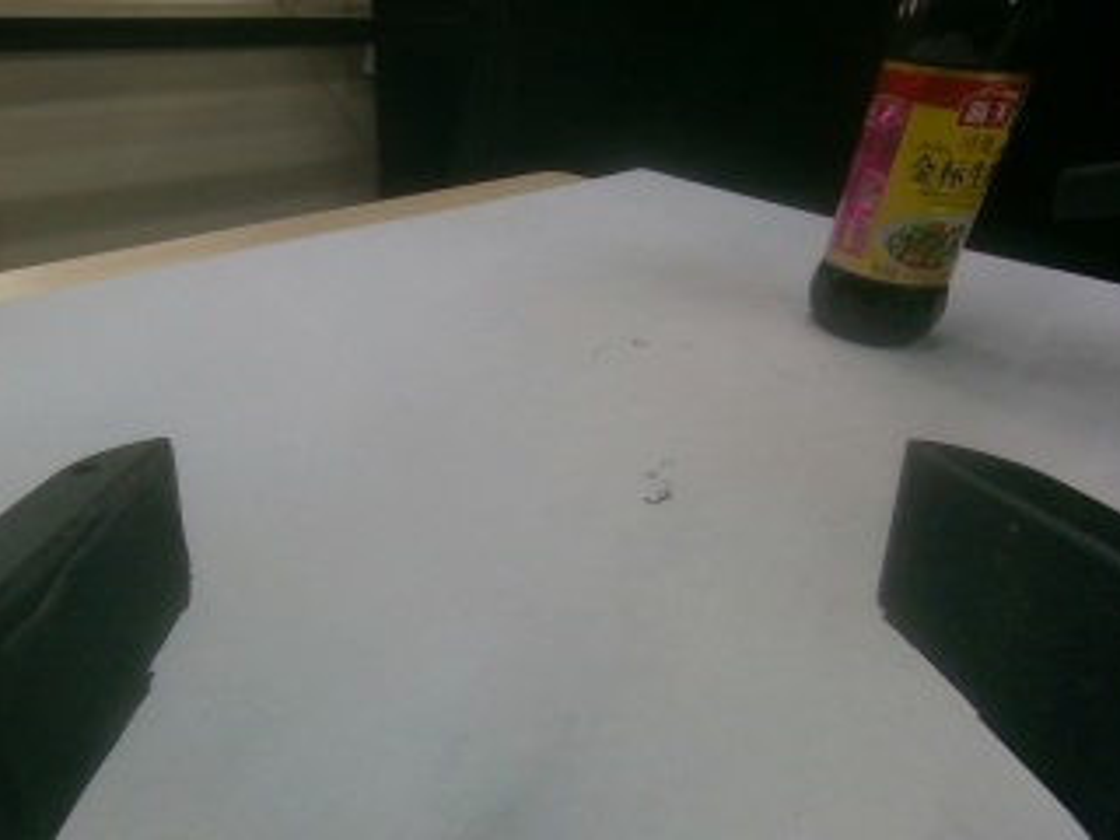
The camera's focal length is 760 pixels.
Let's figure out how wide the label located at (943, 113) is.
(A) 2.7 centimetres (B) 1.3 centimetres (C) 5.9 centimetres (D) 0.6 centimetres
C
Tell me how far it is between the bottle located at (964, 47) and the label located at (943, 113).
2.7 centimetres
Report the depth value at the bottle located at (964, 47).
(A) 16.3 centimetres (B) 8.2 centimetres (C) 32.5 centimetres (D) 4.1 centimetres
C
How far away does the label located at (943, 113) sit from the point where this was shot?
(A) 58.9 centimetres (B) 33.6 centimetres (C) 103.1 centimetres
B
